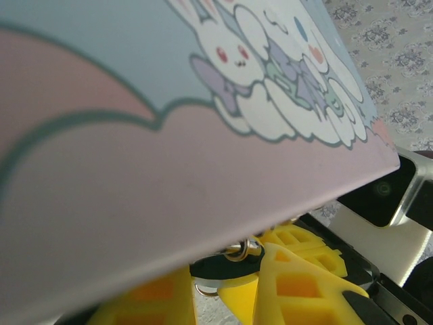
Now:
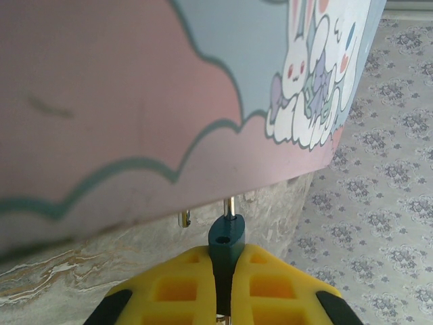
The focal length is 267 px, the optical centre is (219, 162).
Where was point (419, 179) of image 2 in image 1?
[429, 117]
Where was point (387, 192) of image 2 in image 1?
[398, 139]
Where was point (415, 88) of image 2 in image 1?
[400, 23]
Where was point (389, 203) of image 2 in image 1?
hidden
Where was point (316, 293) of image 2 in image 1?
on the gripper
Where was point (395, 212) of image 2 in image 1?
hidden
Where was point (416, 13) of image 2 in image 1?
out of view
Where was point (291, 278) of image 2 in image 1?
on the gripper
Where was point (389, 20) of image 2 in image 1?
out of view
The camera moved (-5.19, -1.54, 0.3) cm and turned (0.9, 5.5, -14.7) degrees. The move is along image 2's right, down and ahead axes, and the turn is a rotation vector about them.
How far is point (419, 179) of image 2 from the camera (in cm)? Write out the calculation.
In image 1: (429, 117)
Lens distortion: small
Corrected for the turn = (429, 117) rotated by (-0.9, -5.5, 14.7) degrees = (394, 172)
Parallax in x = 394 - 419 = -25 px
Pixels from centre = 394 - 219 = 175 px
Depth = (focal length · move right - pixels from centre · move ahead) / parallax = (267 · (-5.19) - 175 · 0.3) / (-25) = (-1385.73 - 52.5) / (-25) = -1438.23 / (-25) = 57.5 cm
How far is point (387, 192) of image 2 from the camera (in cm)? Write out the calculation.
In image 1: (398, 139)
Lens distortion: small
Corrected for the turn = (398, 139) rotated by (-0.9, -5.5, 14.7) degrees = (363, 185)
Parallax in x = 363 - 387 = -24 px
Pixels from centre = 363 - 219 = 144 px
Depth = (focal length · move right - pixels from centre · move ahead) / parallax = (267 · (-5.19) - 144 · 0.3) / (-24) = (-1385.73 - 43.2) / (-24) = -1428.93 / (-24) = 59.5 cm
